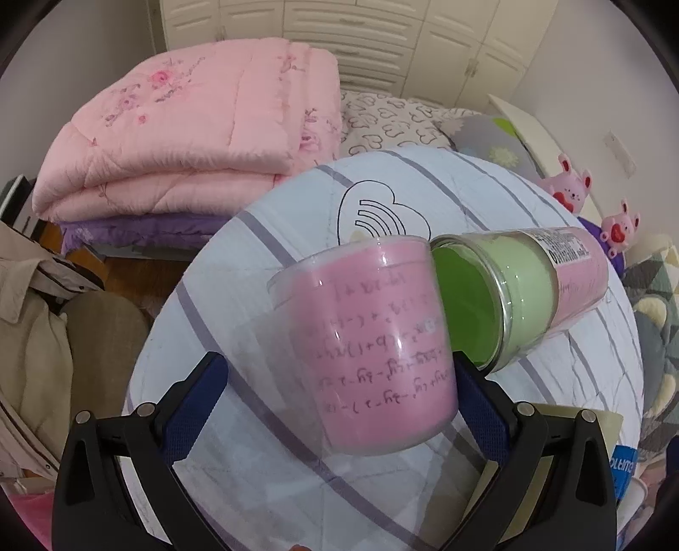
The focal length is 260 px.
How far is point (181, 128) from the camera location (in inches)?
16.26

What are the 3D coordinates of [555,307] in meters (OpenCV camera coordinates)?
(0.093, 0.012, 0.080)

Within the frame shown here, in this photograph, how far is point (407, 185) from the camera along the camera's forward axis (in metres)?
0.17

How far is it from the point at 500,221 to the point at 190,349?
0.23 meters

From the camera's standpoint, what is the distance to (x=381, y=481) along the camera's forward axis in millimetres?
96

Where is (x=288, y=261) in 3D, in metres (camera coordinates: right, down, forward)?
(-0.024, -0.009, 0.139)

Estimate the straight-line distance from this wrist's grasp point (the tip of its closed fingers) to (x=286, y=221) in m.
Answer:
0.08

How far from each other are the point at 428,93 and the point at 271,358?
1.84 m

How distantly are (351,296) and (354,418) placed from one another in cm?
3.8

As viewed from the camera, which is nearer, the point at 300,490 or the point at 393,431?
the point at 393,431

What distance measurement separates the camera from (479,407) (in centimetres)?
7.0

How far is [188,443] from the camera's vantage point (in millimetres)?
66

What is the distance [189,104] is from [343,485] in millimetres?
724

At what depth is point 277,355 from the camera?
11.8 cm

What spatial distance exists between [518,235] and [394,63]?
1.68 m

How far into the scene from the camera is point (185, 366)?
110 millimetres

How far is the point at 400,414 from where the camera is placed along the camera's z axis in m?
0.07

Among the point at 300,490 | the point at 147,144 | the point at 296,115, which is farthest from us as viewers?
the point at 296,115

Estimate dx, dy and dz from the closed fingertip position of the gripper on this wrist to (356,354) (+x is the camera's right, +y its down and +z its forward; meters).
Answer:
(0.007, -0.014, -0.060)

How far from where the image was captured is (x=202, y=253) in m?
0.14

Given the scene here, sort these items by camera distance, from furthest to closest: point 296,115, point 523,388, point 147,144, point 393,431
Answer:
1. point 296,115
2. point 147,144
3. point 523,388
4. point 393,431

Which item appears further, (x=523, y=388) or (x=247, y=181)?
(x=247, y=181)

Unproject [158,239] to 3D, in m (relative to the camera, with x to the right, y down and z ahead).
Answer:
(-0.487, -0.110, 0.606)

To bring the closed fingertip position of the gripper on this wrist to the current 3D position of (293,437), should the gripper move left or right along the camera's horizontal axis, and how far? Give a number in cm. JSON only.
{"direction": "left", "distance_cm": 1.8}

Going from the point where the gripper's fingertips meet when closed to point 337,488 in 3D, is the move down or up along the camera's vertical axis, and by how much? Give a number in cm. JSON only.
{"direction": "down", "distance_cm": 6.3}

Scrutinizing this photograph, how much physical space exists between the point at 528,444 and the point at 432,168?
0.646ft

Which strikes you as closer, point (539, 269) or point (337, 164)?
point (539, 269)
